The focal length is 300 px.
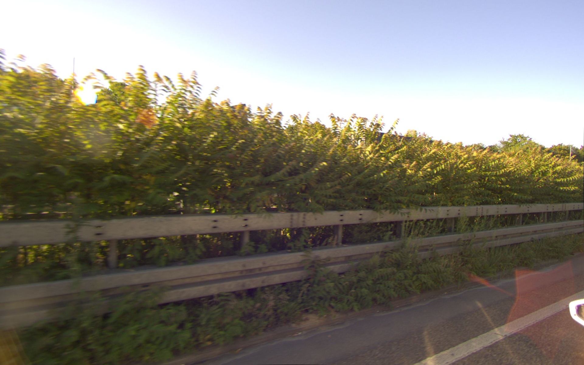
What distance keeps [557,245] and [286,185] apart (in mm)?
6707

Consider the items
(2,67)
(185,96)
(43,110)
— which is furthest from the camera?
(185,96)

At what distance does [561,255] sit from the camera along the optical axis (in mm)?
6633

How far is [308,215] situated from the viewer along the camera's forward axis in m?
3.64

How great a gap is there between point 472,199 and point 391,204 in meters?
2.33

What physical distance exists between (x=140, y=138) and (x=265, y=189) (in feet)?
4.40

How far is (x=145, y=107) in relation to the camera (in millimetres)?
3211

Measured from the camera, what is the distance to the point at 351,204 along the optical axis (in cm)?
417

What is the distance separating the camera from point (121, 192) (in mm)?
2910

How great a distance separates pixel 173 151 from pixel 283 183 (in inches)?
53.0

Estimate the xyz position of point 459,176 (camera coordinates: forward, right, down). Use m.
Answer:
(5.80, 3.19, -0.16)

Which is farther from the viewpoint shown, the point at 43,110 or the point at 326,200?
the point at 326,200

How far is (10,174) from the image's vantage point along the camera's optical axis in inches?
94.2

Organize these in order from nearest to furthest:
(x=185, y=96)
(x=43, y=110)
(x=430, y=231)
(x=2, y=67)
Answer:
1. (x=2, y=67)
2. (x=43, y=110)
3. (x=185, y=96)
4. (x=430, y=231)

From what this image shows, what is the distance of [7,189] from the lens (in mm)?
2362

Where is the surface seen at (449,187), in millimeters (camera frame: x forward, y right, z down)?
(5453, 2827, 49)

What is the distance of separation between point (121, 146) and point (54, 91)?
0.81m

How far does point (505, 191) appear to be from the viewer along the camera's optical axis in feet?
21.3

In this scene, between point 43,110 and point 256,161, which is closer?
point 43,110

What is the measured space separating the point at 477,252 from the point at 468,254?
19cm

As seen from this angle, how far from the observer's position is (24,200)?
2390mm

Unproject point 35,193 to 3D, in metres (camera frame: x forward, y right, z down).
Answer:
(2.38, -2.05, 0.07)
